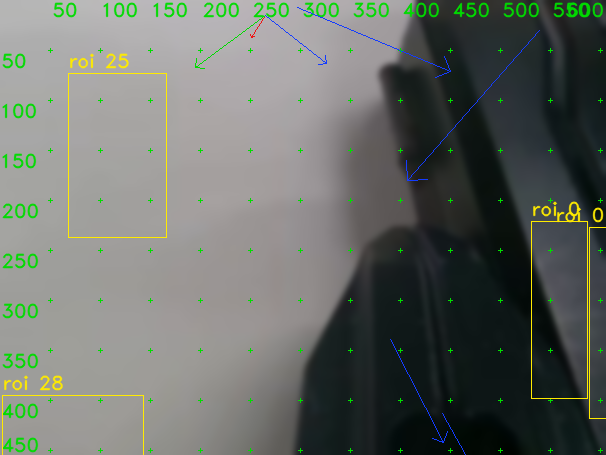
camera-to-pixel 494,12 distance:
4 in.
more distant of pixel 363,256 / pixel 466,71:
Pixel 466,71.
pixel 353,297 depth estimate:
3 in.
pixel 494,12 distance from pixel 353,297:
3 in.
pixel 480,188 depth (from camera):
4 in.
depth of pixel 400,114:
5 in.
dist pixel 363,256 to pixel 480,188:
1 in.
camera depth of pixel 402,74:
5 in.
